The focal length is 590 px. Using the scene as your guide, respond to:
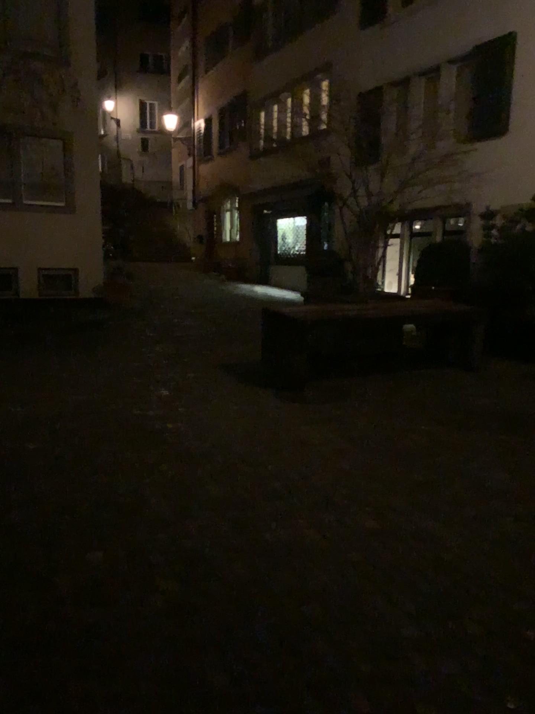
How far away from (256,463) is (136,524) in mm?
1106

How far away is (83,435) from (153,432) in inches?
19.8

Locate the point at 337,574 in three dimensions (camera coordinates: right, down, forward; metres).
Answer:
(0.32, 1.02, 2.66)

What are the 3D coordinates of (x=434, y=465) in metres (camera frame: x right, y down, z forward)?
(1.16, 0.81, 4.07)

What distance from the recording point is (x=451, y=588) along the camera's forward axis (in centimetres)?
261

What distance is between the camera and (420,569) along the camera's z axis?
2.75 meters

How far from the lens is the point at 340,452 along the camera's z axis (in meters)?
4.26

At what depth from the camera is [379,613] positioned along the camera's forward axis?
239 centimetres

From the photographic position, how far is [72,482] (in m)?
3.50

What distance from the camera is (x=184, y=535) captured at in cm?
295

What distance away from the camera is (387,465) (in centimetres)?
404

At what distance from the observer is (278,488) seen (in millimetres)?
3574

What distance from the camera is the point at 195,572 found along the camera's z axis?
263cm

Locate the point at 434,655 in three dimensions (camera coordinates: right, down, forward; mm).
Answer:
(620, 1126, 2164)
